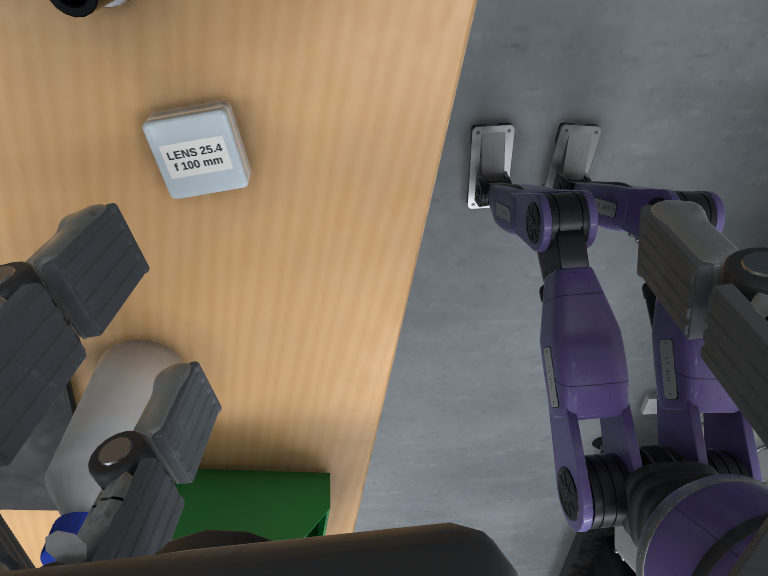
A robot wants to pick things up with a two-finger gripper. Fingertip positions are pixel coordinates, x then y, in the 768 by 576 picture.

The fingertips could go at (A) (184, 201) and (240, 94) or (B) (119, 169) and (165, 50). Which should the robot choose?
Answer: A

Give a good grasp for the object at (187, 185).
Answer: [[145, 156], [258, 136]]

